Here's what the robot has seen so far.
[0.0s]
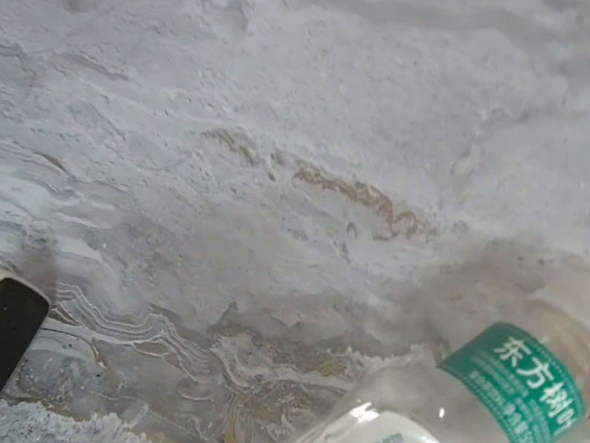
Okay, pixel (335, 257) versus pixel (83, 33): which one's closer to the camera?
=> pixel (335, 257)
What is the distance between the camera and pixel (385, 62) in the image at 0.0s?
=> 27.5 cm
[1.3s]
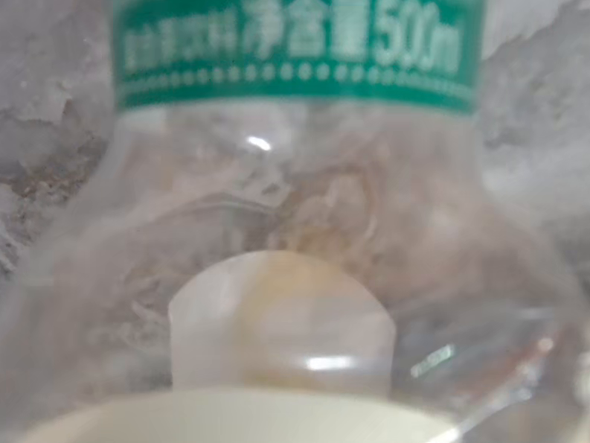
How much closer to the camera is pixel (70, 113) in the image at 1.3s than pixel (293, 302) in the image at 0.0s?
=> 12.4 cm
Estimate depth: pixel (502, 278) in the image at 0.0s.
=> 22.4 cm
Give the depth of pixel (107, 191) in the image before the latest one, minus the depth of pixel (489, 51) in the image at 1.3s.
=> 17.2 cm
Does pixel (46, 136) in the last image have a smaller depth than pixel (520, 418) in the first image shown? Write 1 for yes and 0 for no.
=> 1
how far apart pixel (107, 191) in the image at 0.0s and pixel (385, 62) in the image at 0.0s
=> 15.5 cm
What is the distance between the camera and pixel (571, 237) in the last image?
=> 8.5 cm
